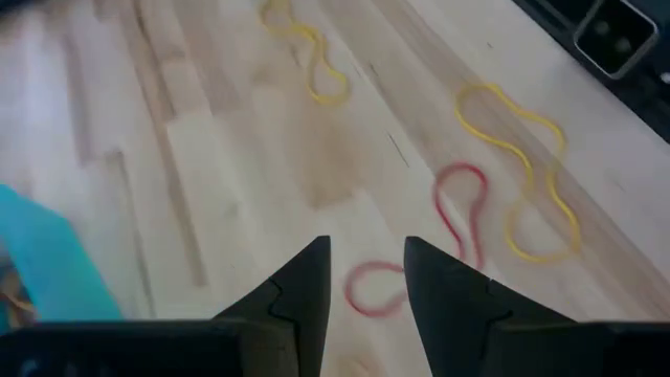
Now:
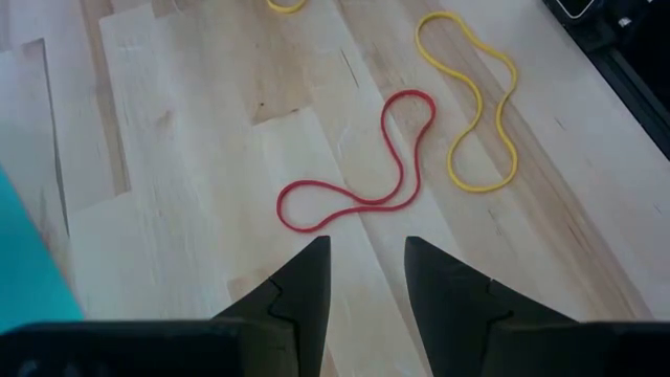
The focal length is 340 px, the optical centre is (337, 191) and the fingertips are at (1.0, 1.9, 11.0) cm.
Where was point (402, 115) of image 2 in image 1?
[454, 191]
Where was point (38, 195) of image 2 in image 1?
[125, 290]
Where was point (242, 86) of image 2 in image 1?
[298, 174]
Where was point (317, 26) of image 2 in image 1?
[361, 111]
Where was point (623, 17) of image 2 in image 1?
[664, 72]
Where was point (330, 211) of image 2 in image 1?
[395, 292]
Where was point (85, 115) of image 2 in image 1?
[161, 214]
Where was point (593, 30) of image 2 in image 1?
[635, 86]
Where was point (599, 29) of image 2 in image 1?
[641, 84]
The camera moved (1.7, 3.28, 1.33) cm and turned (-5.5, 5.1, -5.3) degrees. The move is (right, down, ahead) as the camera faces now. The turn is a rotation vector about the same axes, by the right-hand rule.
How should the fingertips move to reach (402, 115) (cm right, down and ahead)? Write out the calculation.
Match in image 1: (454, 191)
Lens distortion: small
With the camera's turn undone = (454, 191) rotated by (5.5, -5.1, 5.3) degrees = (422, 168)
Parallax in y = 168 - 115 = 53 px
Pixels from centre = 168 - 191 = -23 px
Depth = (focal length × move down - pixels from centre × move ahead) / parallax = (340 × 3.28 - (-23) × 1.33) / 53 = (1115.2 - (-30.59)) / 53 = 1145.79 / 53 = 21.6 cm
Right of the camera = (x - centre x) × depth / focal length = (402 - 337) × 21.6 / 340 = 4.1 cm
Down from the camera = (y - centre y) × depth / focal length = (115 - 191) × 21.6 / 340 = -4.8 cm
From the fingertips = (right, down, depth) - fingertips = (4.1, -4.8, 21.6) - (1.0, 1.9, 11.0) = (3.1, -6.7, 10.6) cm
If I closed now, would that point be between the fingertips? no
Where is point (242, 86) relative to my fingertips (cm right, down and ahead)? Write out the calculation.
Match in image 1: (298, 174)
Lens distortion: small
With the camera's turn undone = (298, 174) rotated by (5.5, -5.1, 5.3) degrees = (270, 136)
Parallax in y = 136 - 86 = 50 px
Pixels from centre = 136 - 191 = -55 px
Depth = (focal length × move down - pixels from centre × move ahead) / parallax = (340 × 3.28 - (-55) × 1.33) / 50 = (1115.2 - (-73.15)) / 50 = 1188.35 / 50 = 23.8 cm
Right of the camera = (x - centre x) × depth / focal length = (242 - 337) × 23.8 / 340 = -6.7 cm
Down from the camera = (y - centre y) × depth / focal length = (86 - 191) × 23.8 / 340 = -7.3 cm
From the fingertips = (right, down, depth) - fingertips = (-6.7, -7.3, 23.8) - (1.0, 1.9, 11.0) = (-7.7, -9.2, 12.8) cm
If I closed now, would that point be between the fingertips? no
